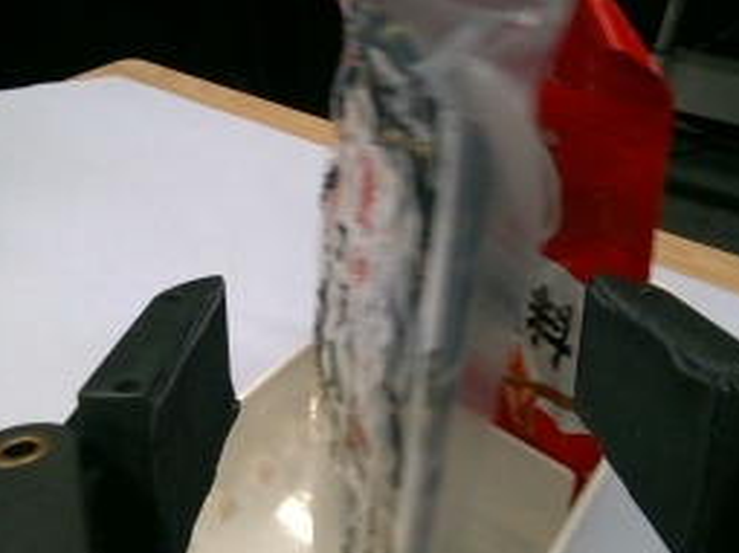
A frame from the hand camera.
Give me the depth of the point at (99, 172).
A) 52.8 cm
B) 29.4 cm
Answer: A
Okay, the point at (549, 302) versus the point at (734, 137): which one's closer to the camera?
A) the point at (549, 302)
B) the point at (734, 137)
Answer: A
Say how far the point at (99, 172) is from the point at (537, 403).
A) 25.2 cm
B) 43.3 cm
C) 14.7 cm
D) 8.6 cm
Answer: B
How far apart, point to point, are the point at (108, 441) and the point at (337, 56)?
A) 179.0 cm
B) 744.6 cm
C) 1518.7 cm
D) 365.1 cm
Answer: A
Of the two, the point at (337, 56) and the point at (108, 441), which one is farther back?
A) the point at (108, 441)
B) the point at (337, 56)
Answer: B
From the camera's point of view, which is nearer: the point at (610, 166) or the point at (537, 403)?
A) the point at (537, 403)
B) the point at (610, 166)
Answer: B
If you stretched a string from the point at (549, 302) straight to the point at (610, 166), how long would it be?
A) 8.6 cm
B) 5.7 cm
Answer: B
